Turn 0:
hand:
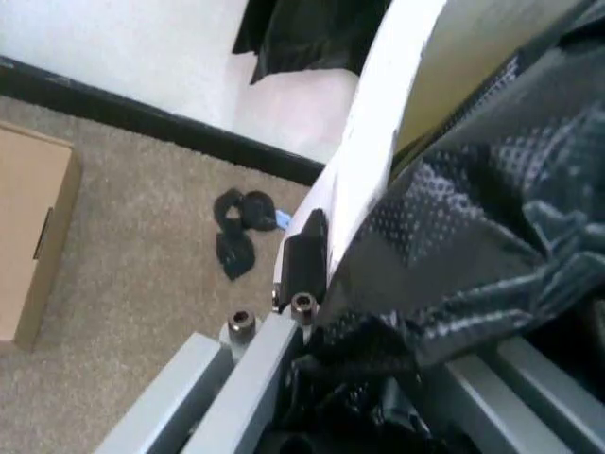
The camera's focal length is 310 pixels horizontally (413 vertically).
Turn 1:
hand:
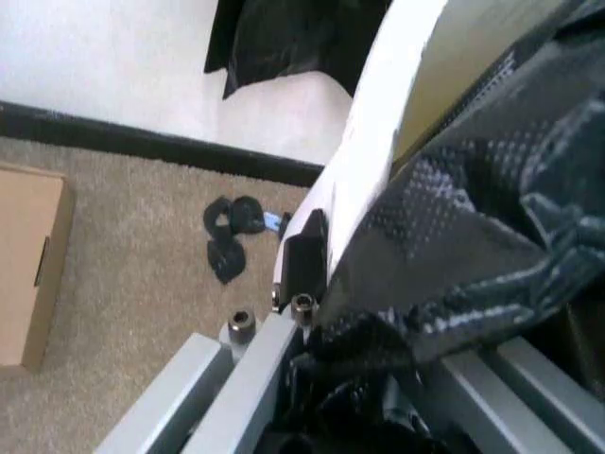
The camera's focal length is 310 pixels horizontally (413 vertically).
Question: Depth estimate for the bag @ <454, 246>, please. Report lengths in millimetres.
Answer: 55 millimetres

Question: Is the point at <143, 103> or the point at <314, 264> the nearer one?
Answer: the point at <314, 264>

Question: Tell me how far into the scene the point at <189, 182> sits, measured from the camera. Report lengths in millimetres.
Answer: 549 millimetres

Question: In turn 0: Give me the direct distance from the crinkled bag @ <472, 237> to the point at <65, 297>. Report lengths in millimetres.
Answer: 458 millimetres

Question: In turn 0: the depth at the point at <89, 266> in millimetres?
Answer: 399 millimetres

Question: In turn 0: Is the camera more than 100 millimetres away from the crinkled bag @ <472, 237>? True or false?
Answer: false

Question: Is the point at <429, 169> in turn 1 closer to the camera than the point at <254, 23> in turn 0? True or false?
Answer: true

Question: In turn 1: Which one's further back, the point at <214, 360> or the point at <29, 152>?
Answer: the point at <29, 152>

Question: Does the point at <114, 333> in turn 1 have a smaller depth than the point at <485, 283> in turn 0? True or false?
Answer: false

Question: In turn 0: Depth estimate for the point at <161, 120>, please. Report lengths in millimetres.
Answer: 477 millimetres

